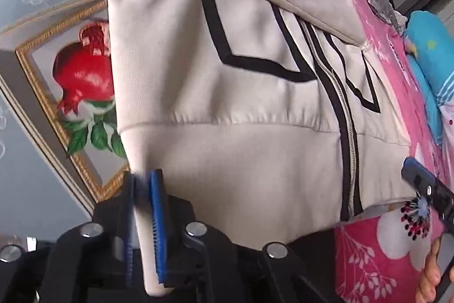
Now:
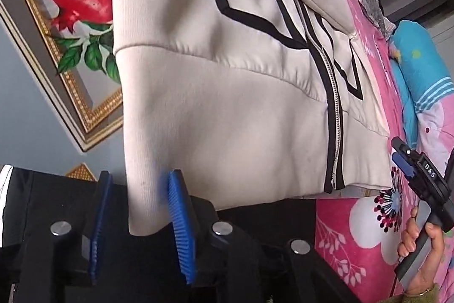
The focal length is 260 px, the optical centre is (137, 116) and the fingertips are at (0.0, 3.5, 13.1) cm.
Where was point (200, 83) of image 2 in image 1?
[203, 151]
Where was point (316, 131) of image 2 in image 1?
[328, 165]
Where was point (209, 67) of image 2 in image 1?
[210, 132]
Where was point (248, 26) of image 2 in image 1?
[252, 71]
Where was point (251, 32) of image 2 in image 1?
[254, 78]
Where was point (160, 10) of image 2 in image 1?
[160, 79]
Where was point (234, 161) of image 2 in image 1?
[242, 219]
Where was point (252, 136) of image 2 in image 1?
[260, 189]
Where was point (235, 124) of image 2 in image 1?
[241, 180]
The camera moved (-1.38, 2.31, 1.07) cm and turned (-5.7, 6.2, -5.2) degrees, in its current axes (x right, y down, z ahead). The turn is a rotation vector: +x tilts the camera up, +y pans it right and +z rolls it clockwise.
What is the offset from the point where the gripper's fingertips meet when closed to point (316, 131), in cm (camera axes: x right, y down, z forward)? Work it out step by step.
Match in image 1: (328, 165)
Lens distortion: too large to triangulate
Depth ≈ 17.9 cm
Right of the camera ≈ 14.9 cm
Down from the camera ≈ 1.3 cm
From the fingertips = (right, down, depth) - fingertips = (14.9, 1.3, 17.9) - (0.0, 3.5, 13.1) = (14.9, -2.2, 4.8) cm
Between the fingers? no
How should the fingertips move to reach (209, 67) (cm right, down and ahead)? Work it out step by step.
Match in image 1: (210, 132)
Lens distortion: small
Without the rotation = (210, 132) rotated by (5.7, -6.2, 5.2) degrees = (180, 111)
Parallax in y = 111 - 67 = 44 px
Pixels from centre = 111 - 116 = -5 px
Depth = (focal length × move down - pixels from centre × move ahead) / parallax = (260 × 2.31 - (-5) × 1.07) / 44 = (600.6 - (-5.35)) / 44 = 605.95 / 44 = 13.8 cm
Right of the camera ≈ 4.0 cm
Down from the camera ≈ -2.7 cm
From the fingertips = (right, down, depth) - fingertips = (4.0, -2.7, 13.8) - (0.0, 3.5, 13.1) = (4.0, -6.2, 0.7) cm
Between the fingers? no
